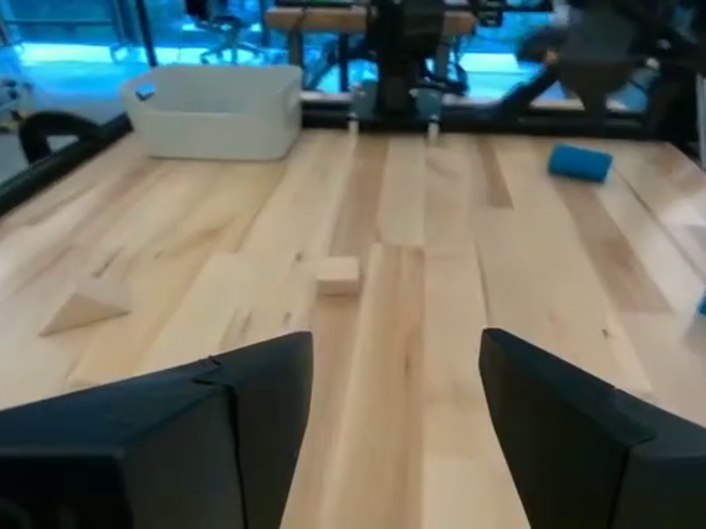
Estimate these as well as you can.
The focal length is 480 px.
For this image, determine the depth of point (574, 260).
I'd say 39.2 cm.
From the camera, how far is point (696, 256)?
Roughly 39.8 cm.
Which one is closer up, point (240, 437) or point (340, 268)?
Point (240, 437), I think.
closer to camera: point (661, 282) or point (230, 150)?
Going with point (661, 282).
What's the camera's distance to point (314, 171)?
That's 54.4 cm.
